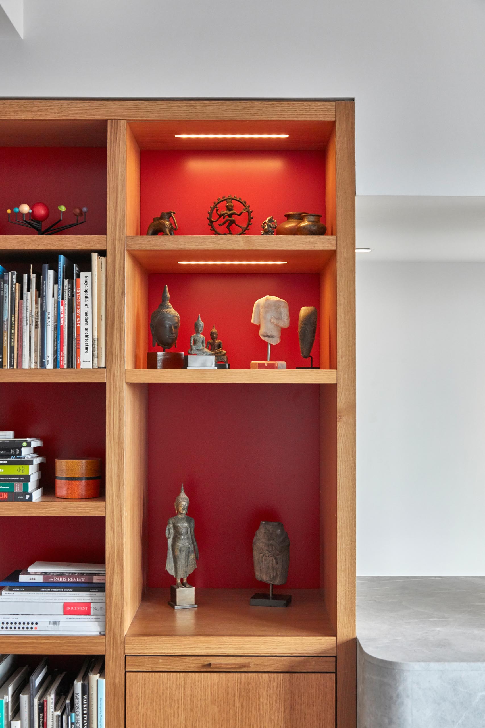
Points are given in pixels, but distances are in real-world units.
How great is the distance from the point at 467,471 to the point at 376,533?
1.57ft

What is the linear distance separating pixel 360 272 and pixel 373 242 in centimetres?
23

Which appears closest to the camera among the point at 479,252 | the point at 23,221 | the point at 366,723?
the point at 366,723

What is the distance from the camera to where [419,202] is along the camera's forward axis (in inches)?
78.9

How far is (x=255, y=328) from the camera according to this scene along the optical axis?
2.27 metres

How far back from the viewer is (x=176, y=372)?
6.19 feet

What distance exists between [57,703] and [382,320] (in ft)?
6.22

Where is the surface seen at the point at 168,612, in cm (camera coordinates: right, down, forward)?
(-24, 82, 201)

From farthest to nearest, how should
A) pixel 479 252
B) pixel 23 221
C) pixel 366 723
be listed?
pixel 479 252, pixel 23 221, pixel 366 723

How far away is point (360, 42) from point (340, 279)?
756 millimetres

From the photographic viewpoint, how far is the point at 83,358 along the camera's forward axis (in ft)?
6.22

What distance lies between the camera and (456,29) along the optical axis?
1911mm

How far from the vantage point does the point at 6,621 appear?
1894mm

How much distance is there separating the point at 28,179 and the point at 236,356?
3.28 ft

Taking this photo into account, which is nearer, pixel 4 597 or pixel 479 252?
pixel 4 597

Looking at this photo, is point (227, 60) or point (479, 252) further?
point (479, 252)

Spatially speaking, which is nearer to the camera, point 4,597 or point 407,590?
point 4,597

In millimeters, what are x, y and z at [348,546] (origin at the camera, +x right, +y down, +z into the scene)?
(325, 557, 1856)

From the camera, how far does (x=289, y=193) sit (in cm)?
224

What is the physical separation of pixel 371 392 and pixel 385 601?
870 millimetres

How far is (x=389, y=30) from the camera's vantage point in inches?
75.4

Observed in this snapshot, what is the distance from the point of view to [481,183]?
1.93 meters

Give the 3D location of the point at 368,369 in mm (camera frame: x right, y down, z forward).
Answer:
(552, 26, 2668)
